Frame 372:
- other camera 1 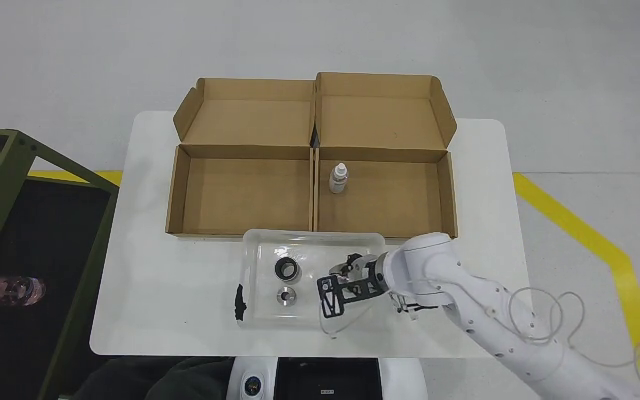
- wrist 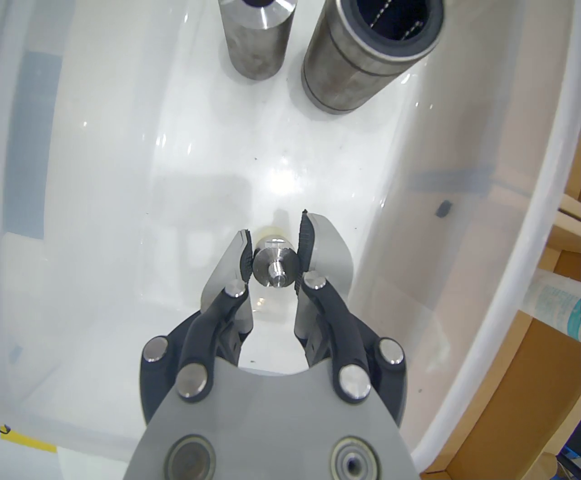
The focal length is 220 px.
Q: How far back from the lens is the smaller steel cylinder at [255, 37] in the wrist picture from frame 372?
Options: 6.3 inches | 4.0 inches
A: 4.0 inches
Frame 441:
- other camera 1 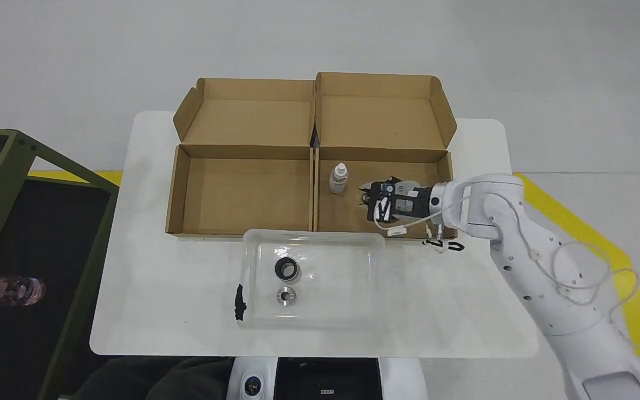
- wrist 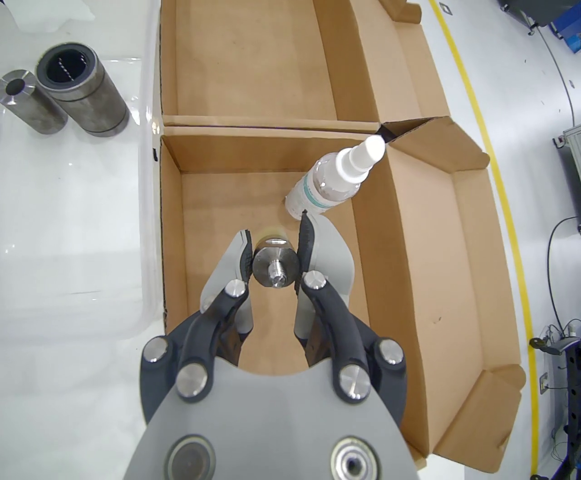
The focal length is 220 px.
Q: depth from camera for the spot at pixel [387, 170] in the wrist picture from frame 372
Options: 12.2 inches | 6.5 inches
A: 6.5 inches
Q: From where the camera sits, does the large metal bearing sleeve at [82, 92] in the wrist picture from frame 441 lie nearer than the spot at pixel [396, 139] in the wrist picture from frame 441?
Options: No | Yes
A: Yes
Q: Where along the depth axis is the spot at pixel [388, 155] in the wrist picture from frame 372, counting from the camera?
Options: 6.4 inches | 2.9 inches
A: 6.4 inches
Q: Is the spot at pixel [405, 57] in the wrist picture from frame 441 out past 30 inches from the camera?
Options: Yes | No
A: No
